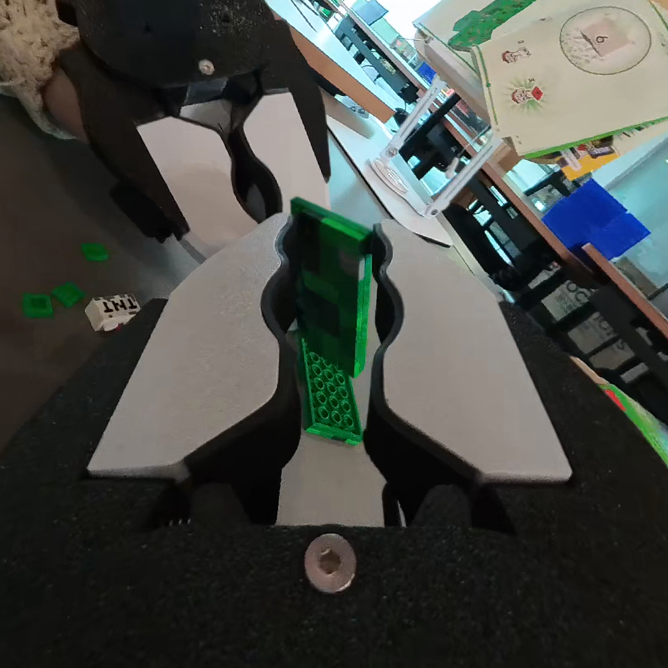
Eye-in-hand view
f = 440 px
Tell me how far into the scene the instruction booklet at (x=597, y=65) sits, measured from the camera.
399 millimeters, roughly.
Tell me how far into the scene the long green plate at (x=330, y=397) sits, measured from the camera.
228 millimeters, roughly.
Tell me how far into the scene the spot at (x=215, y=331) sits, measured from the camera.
87 millimeters, roughly.
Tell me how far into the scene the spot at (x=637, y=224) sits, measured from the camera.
1648 millimeters, roughly.
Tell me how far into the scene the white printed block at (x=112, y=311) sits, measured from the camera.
165 millimeters, roughly.
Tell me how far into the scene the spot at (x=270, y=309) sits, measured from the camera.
93 millimeters, roughly.
